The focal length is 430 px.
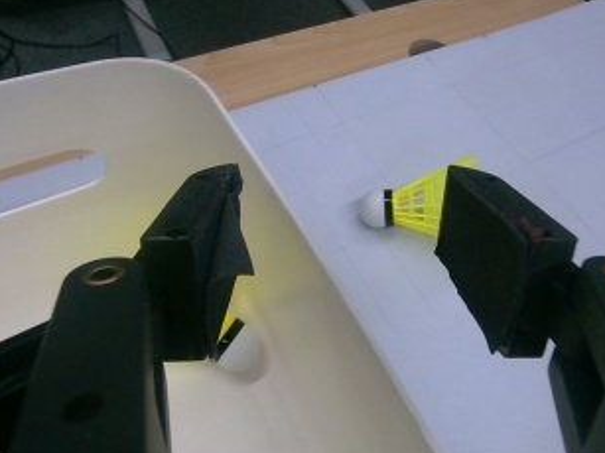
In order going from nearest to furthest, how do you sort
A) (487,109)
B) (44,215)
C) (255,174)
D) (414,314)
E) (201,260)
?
(201,260), (255,174), (44,215), (414,314), (487,109)

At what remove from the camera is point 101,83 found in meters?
0.169

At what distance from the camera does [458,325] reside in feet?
0.905

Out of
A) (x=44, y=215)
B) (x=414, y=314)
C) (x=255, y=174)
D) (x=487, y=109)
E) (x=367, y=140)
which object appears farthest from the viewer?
(x=487, y=109)

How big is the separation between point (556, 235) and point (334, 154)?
274mm

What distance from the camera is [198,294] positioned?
0.080 meters

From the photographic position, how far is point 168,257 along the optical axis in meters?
0.078

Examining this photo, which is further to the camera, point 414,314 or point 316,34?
point 316,34

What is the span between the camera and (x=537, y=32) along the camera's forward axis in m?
0.445

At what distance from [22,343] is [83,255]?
17.9 cm

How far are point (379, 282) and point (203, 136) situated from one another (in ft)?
0.527

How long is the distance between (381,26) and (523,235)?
1.458 ft

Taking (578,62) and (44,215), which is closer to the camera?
(44,215)

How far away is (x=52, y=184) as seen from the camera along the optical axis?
313 mm

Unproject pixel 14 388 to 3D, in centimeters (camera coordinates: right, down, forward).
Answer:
(-4.5, 2.5, 6.8)

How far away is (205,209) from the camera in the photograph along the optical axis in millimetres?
88

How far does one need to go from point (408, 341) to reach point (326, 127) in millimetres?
186

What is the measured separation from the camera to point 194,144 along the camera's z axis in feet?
0.633

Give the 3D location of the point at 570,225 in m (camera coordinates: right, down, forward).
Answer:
(0.208, -0.001, 0.322)

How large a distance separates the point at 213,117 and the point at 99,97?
0.162 feet

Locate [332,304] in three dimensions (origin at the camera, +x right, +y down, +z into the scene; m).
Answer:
(0.009, 0.024, 0.134)

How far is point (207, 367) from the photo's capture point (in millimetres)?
253

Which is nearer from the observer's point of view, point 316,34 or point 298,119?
point 298,119
